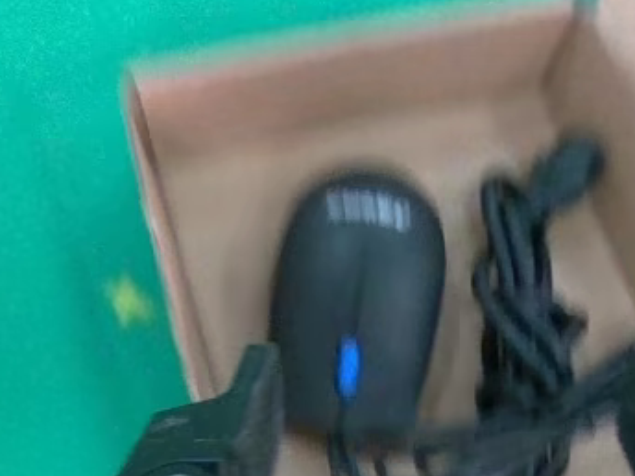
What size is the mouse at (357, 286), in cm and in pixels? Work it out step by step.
Real size ≈ 9.9 cm
Endpoints: (338, 432), (373, 172)
Size in the image = √((373 − 338)² + (432 − 172)²) = 262 px
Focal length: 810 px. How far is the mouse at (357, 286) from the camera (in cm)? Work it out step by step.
Depth = focal length × real size / size in the image = 810 × 9.9 / 262 = 30.6 cm
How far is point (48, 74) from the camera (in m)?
0.35
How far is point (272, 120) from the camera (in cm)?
34.0
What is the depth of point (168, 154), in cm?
33.6
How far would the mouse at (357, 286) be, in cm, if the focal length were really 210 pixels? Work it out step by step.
Depth = focal length × real size / size in the image = 210 × 9.9 / 262 = 7.9 cm
